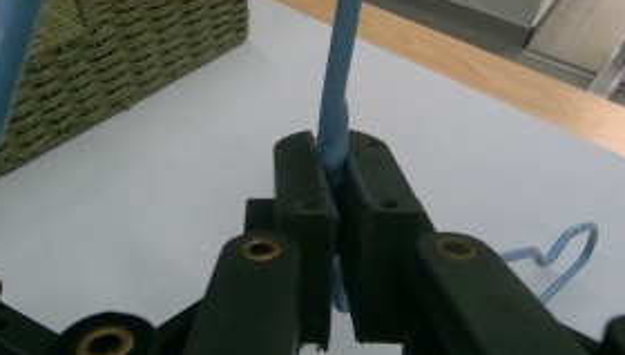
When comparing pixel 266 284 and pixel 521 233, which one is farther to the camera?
pixel 521 233

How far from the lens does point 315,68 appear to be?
16.21 inches

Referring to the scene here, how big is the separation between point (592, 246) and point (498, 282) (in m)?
0.276

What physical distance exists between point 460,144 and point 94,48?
0.268 metres

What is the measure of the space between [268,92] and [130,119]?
0.109m

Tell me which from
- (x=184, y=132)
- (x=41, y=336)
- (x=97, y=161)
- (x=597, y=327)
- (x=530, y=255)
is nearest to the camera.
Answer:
(x=41, y=336)

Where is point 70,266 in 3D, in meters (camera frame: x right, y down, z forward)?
(-0.136, 0.050, 0.265)

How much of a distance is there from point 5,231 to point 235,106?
0.178 metres

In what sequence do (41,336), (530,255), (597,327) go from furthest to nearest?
(530,255)
(597,327)
(41,336)

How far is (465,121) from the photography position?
14.93 inches

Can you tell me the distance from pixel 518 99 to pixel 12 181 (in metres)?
0.407

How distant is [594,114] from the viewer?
427 mm

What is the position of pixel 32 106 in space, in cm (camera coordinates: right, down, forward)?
(-18.2, -4.6, 30.0)

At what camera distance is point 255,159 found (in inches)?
13.18

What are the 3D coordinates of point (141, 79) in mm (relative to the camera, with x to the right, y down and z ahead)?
(-130, -75, 357)

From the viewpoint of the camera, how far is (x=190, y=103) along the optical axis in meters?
0.368

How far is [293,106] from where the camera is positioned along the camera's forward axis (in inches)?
14.83

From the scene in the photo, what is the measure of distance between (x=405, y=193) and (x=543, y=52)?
1.760 meters

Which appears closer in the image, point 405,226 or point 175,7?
point 405,226

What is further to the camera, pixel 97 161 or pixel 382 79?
pixel 382 79

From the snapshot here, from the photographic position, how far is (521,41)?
1.628m

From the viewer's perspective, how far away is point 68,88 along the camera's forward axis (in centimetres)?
31.3

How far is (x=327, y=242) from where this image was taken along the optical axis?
0.256ft
